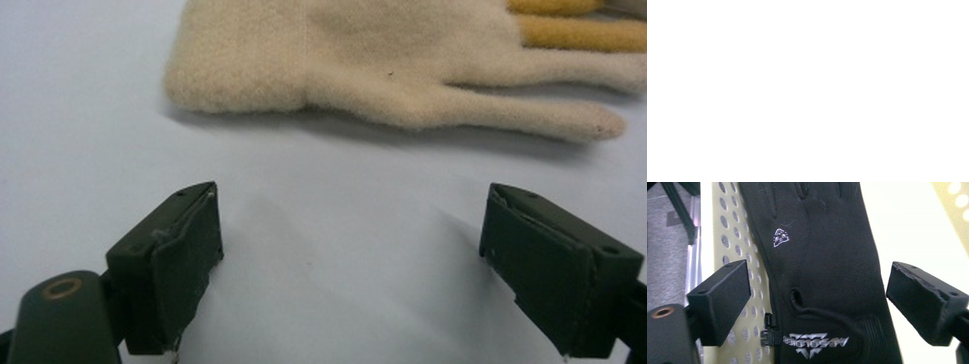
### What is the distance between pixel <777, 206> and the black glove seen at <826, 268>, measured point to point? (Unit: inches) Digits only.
2.9

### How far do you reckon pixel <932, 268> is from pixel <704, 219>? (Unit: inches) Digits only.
7.3

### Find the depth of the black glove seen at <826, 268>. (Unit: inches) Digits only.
5.3

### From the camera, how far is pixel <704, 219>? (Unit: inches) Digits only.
3.8

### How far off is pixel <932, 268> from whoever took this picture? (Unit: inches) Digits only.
5.9

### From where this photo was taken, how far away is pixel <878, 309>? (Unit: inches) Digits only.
4.9

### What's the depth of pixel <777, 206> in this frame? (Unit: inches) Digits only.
5.9

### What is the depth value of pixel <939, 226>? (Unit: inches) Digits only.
6.3

